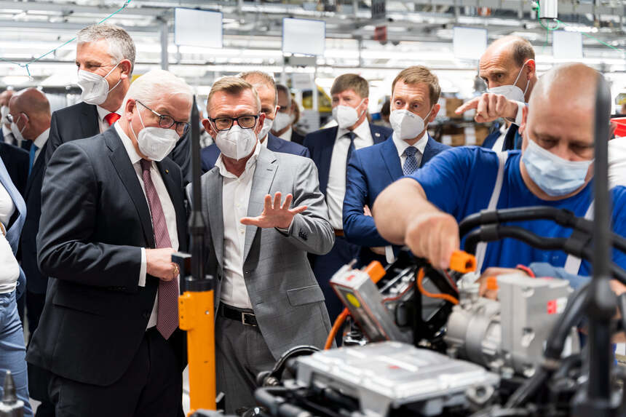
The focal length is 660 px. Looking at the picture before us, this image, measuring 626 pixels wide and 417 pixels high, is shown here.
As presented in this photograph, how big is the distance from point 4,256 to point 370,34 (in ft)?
30.6

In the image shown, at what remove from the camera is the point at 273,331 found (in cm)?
231

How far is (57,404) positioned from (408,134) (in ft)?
6.26

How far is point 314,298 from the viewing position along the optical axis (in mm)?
2428

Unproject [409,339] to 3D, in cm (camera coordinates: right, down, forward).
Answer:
(20, 27, 134)

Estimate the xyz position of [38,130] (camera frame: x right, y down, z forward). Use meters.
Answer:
(-1.98, -0.56, 4.74)

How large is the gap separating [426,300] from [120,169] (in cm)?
125

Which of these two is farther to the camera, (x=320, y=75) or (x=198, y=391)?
(x=320, y=75)

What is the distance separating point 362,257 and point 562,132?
5.62ft

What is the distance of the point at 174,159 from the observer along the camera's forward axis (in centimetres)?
288

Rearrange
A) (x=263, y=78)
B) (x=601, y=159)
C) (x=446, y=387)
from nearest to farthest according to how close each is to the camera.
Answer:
(x=601, y=159) < (x=446, y=387) < (x=263, y=78)

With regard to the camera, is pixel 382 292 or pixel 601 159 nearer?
pixel 601 159

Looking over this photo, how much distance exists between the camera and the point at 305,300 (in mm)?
2398

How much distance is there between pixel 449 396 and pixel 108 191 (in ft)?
4.79

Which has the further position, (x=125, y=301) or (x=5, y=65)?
(x=5, y=65)

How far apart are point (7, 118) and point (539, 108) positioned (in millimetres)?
5906

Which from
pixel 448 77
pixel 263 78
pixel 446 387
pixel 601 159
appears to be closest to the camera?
pixel 601 159

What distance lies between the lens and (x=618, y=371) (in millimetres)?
1005

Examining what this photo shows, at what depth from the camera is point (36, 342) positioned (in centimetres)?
222

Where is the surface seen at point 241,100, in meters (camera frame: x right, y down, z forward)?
(-0.27, -0.41, 2.50)

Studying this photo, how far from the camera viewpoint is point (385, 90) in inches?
370

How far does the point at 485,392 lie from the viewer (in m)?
1.06

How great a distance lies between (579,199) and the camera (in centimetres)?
167
